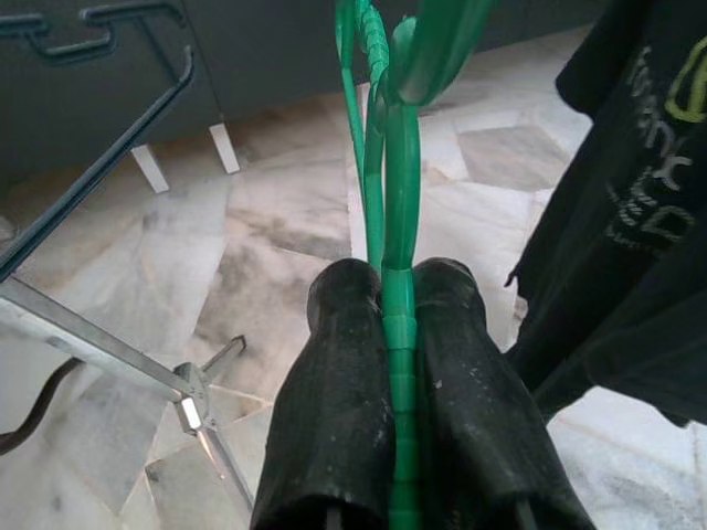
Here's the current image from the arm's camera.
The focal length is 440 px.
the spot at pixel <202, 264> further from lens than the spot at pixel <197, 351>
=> yes
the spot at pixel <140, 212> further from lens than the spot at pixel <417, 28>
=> yes
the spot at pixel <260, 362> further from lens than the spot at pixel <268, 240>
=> no
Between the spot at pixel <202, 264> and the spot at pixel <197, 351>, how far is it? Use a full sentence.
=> The actual distance between the spot at pixel <197, 351> and the spot at pixel <202, 264> is close to 22.9 cm.
